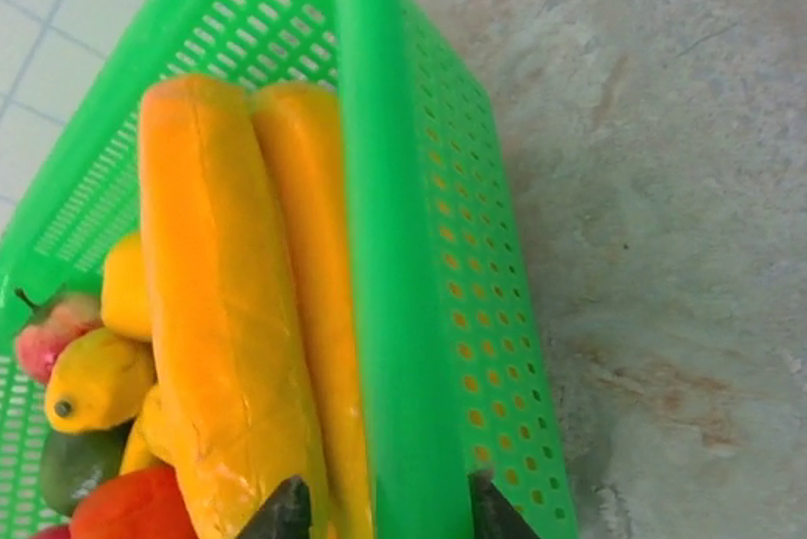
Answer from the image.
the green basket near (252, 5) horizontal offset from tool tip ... 4.7 centimetres left.
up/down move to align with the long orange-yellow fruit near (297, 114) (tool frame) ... 4.1 centimetres up.
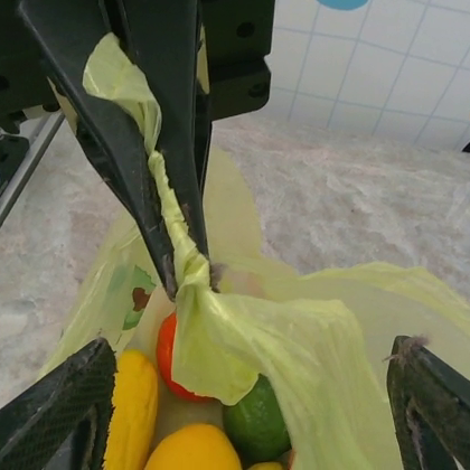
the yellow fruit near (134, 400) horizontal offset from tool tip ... 7.5 centimetres left.
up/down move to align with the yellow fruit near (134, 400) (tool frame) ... 17.2 centimetres down.
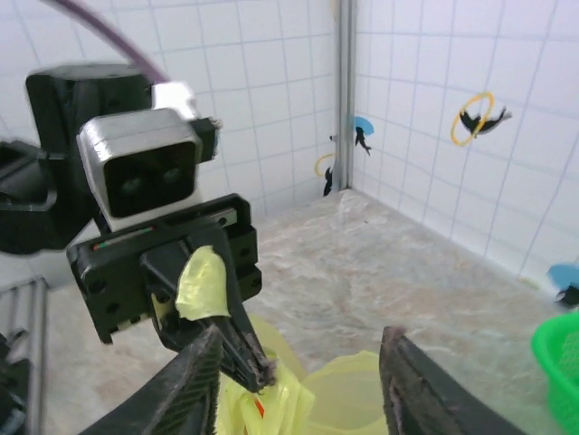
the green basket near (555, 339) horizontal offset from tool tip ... 29.4 centimetres right.
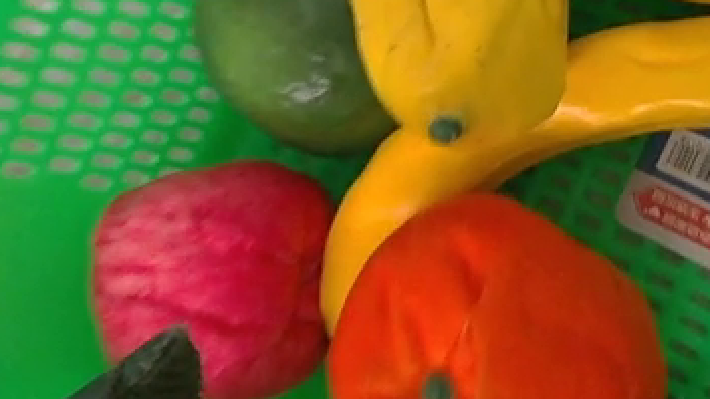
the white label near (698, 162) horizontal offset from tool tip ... 6.1 centimetres right.
